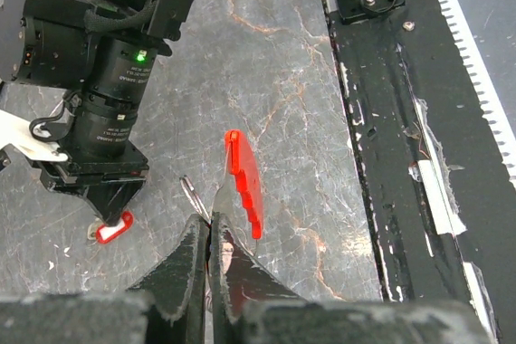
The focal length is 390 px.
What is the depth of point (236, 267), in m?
0.09
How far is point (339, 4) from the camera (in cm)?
45.2
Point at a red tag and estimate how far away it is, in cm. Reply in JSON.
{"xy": [108, 232], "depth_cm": 43.0}
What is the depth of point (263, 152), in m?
0.42
